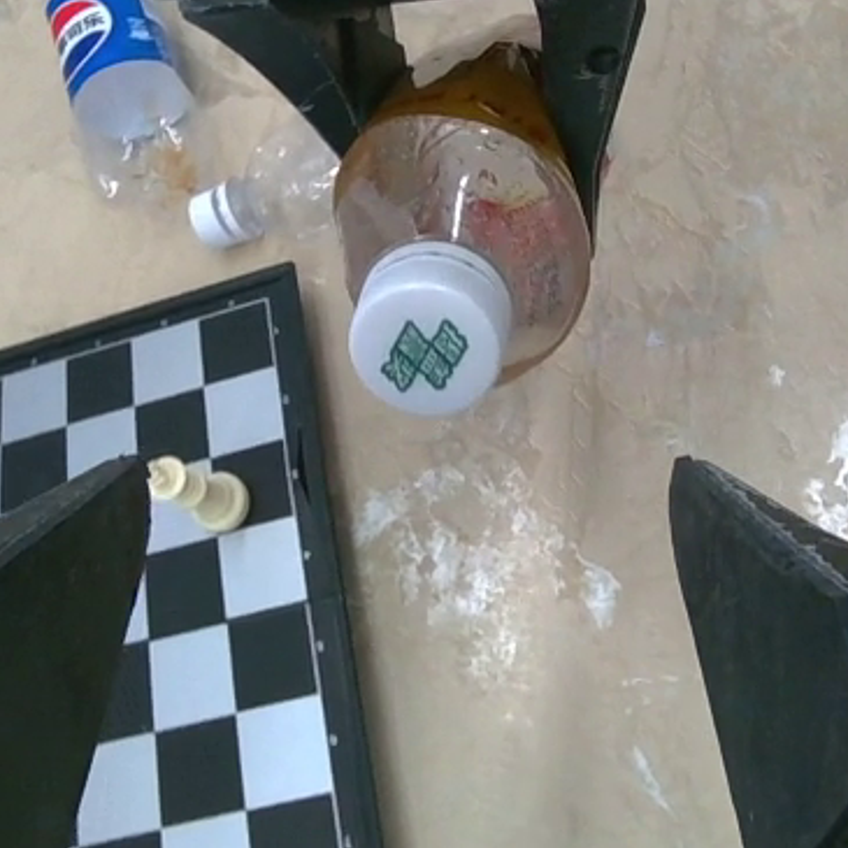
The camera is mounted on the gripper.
If the bottle located at [128, 94] were perfectly sharp in this shot, would any blur on the white cap located at [433, 317] come from it being in front of the focus or behind the focus? Answer in JSON.
=> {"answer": "in front of the focus"}
If a radar at the camera scanned the scene, which of the white cap located at [433, 317] or the bottle located at [128, 94] would give the longer echo delay? Answer in JSON.
=> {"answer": "the bottle"}
Drawing a vertical line through the white cap located at [433, 317], how many of the bottle located at [128, 94] and the white cap located at [433, 317] lie strictly to its left in the picture: one or none? Answer in JSON.
=> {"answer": "one"}
From the camera's perspective, should a hand pushing the bottle located at [128, 94] sideways away from the gripper start on its right or left side? Answer in JSON.
=> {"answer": "right"}
